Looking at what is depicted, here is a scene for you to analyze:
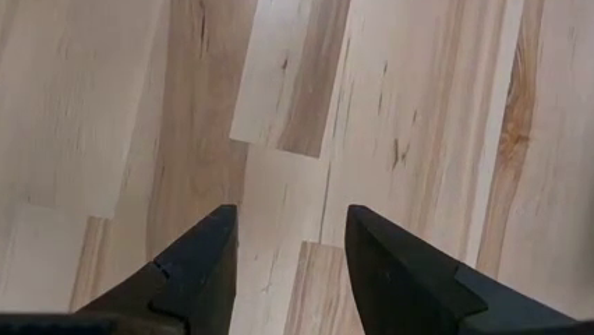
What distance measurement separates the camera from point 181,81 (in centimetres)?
20.8

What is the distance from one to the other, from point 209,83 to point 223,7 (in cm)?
3.7

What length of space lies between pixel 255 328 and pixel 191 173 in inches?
3.11

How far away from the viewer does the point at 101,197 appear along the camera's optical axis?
0.202 meters

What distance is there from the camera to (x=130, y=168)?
204mm

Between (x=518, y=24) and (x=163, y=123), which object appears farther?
(x=518, y=24)

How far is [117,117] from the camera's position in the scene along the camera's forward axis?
0.666 ft

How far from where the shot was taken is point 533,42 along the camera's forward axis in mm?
237

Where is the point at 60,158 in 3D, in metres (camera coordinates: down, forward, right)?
(-0.004, 0.199, -0.109)

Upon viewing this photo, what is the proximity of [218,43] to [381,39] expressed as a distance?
0.080m

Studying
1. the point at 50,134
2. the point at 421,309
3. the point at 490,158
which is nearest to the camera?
the point at 421,309

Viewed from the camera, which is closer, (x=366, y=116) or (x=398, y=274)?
(x=398, y=274)

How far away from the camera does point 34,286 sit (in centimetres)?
19.8

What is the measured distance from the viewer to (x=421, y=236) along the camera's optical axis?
0.751ft

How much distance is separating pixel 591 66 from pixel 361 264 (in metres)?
0.214

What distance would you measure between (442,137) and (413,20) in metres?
0.060

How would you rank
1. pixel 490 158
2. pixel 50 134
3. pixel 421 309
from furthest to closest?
pixel 490 158, pixel 50 134, pixel 421 309

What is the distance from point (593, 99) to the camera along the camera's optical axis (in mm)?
243

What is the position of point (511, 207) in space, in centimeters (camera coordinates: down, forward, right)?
(2.0, 23.7, 10.7)

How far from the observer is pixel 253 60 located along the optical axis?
0.213 m

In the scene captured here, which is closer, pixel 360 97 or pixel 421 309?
pixel 421 309

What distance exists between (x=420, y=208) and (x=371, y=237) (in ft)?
0.481

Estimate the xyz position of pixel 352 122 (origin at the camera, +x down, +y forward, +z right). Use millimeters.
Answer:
(-22, 222, 26)
